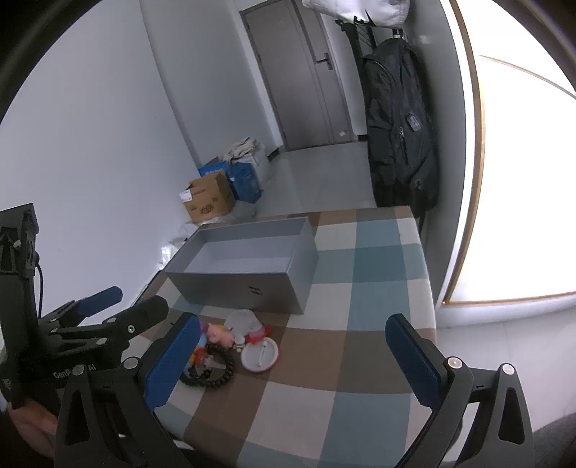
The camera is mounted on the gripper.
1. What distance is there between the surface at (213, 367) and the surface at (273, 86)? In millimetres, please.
Around 2689 millimeters
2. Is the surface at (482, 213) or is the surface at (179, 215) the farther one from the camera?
The surface at (179, 215)
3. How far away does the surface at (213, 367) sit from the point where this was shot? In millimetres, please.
Around 198 millimeters
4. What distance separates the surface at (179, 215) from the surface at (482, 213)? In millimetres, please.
Around 1413 millimeters
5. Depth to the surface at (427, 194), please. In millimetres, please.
Around 429 millimeters
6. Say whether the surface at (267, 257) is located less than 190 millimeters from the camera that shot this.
No
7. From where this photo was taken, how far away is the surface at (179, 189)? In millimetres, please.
Around 1214 millimeters
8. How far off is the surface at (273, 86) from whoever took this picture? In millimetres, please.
Around 2018 millimeters
